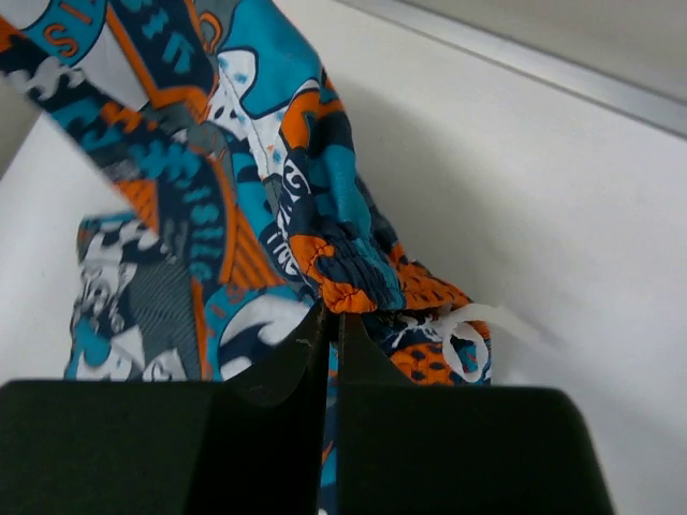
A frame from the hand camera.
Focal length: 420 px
Give me the range from the camera to pixel [608, 484]. Tell me briefly.
27.8 centimeters or so.
Point to the gathered waistband.
[354, 267]
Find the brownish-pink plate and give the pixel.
I don't see any brownish-pink plate in this image.
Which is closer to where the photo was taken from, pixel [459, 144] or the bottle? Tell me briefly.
I can't spot any bottle.
